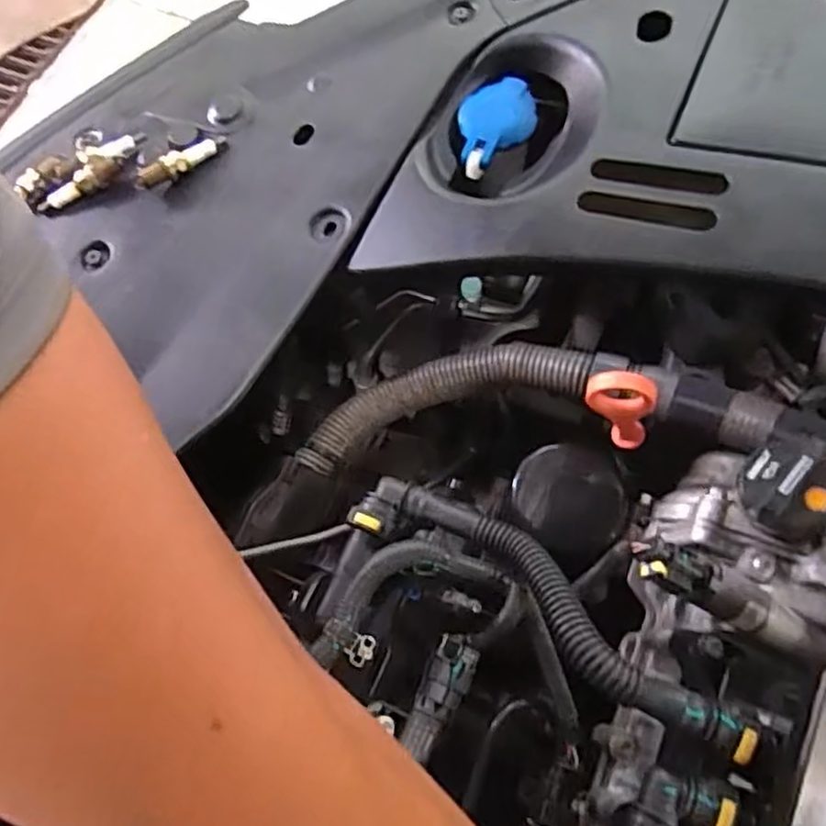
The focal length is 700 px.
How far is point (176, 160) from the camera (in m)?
0.506
